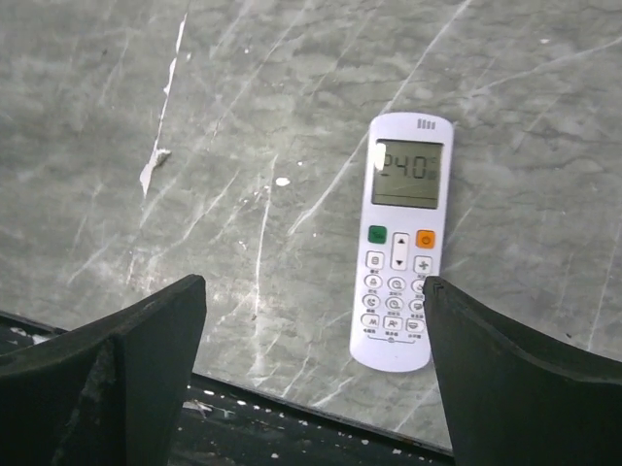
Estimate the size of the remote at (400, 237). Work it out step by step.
Physical size ≈ 14.5 cm
Edges: (389, 371), (412, 112)
Size in the image = √((412 − 389)² + (371 − 112)²) = 260 px
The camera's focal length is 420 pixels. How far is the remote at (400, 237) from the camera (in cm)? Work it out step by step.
Distance from the camera = focal length × physical size / size in the image = 420 × 14.5 / 260 = 23.4 cm
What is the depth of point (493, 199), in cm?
24.9
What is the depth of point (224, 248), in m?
0.266
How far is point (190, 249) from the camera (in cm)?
26.8
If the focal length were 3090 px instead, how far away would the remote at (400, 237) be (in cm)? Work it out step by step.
Distance from the camera = focal length × physical size / size in the image = 3090 × 14.5 / 260 = 172.3 cm
